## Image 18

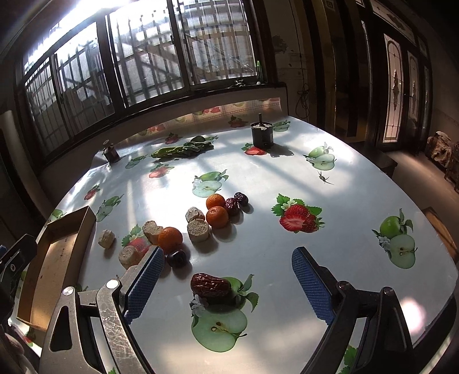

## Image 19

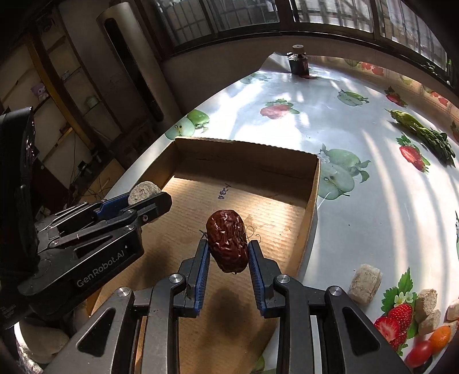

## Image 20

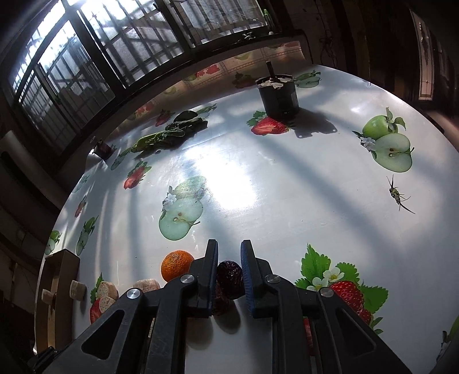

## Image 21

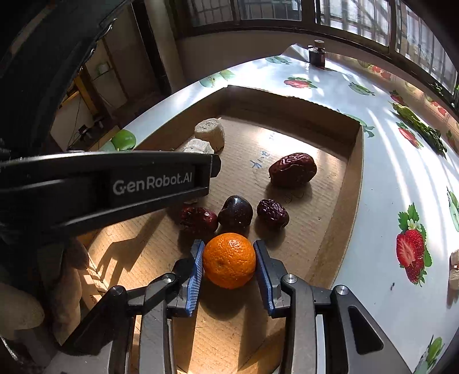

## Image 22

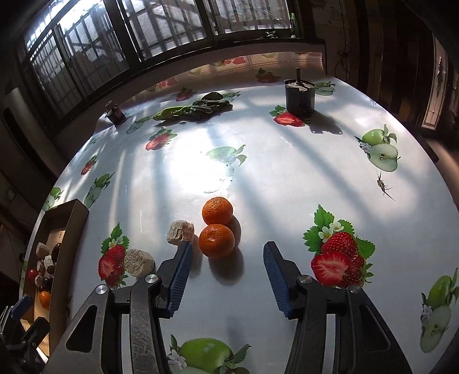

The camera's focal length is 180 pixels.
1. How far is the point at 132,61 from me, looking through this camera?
92.5 centimeters
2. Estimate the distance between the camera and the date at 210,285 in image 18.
17.2 centimeters
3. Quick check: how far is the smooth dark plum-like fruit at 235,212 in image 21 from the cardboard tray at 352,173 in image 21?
11.7 centimeters
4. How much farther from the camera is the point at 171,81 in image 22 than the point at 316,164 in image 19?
33.8 centimeters
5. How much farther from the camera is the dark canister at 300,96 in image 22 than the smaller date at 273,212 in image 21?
12.8 centimeters
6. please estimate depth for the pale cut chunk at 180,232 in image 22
16.3 centimeters
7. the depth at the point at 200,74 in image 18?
114.5 centimeters
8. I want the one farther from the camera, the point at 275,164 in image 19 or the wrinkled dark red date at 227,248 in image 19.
the point at 275,164 in image 19
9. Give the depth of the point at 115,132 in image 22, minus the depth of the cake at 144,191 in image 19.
33.2 centimeters
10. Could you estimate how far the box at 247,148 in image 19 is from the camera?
19.9 centimeters
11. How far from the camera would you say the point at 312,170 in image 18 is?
34.2 centimeters
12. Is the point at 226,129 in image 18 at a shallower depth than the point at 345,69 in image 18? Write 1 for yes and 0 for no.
1
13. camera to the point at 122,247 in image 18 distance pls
26.0 centimeters
